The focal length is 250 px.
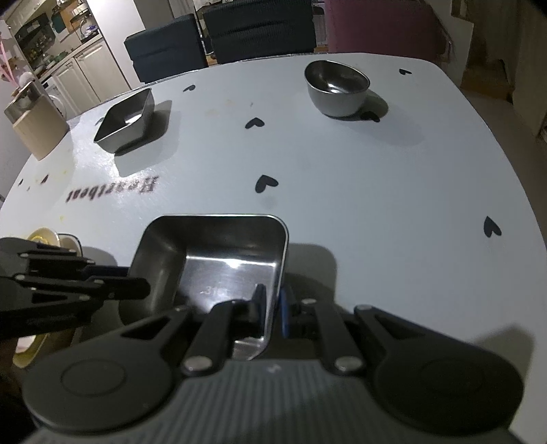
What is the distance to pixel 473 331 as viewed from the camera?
15.6 centimetres

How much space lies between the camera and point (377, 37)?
114.5cm

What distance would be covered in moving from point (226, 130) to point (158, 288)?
0.759 feet

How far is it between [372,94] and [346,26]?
133.6cm

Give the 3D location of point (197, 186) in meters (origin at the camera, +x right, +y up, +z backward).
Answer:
(-0.088, 0.054, -0.281)

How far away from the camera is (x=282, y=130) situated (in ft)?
1.00

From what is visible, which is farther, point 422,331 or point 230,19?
point 230,19

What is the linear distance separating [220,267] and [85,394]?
16.3 cm

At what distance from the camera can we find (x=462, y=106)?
11.34 inches

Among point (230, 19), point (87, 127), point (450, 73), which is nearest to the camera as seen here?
point (87, 127)

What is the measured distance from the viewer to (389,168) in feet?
0.82

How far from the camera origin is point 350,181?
248 mm

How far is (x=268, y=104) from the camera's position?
0.34 meters

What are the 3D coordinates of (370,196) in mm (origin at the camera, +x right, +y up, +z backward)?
(95, 37, -236)

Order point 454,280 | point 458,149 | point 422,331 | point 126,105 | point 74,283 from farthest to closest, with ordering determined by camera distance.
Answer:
1. point 126,105
2. point 458,149
3. point 454,280
4. point 74,283
5. point 422,331

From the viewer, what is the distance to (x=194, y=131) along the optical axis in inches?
13.34

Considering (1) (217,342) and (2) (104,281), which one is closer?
(1) (217,342)

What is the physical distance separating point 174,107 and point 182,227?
1.047 feet

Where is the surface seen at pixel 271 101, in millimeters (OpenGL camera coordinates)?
(-3, 198, -343)

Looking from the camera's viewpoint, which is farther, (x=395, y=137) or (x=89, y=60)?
(x=89, y=60)

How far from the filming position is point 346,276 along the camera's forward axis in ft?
0.67

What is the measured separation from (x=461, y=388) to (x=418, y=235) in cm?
19.6

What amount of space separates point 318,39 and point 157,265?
2.03m
